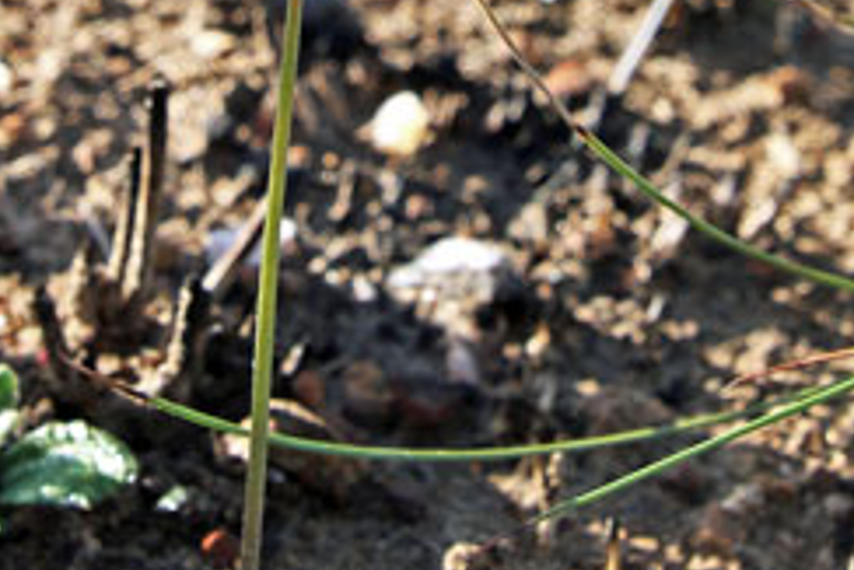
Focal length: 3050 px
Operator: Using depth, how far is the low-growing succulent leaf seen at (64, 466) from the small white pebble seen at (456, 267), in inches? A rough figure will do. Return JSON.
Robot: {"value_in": 2}
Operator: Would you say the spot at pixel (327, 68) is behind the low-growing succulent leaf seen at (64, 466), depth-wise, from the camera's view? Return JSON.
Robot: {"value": true}
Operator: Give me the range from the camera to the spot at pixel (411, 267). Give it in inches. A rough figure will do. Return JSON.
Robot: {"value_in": 12}
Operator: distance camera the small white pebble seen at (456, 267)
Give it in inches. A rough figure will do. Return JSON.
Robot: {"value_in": 12}
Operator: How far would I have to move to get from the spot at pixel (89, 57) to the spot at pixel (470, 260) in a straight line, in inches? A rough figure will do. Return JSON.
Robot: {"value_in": 2}
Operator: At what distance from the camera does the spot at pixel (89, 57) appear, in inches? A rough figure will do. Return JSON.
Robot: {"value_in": 13}
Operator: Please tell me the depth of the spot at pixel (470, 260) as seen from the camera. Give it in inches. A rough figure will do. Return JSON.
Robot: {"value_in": 12}
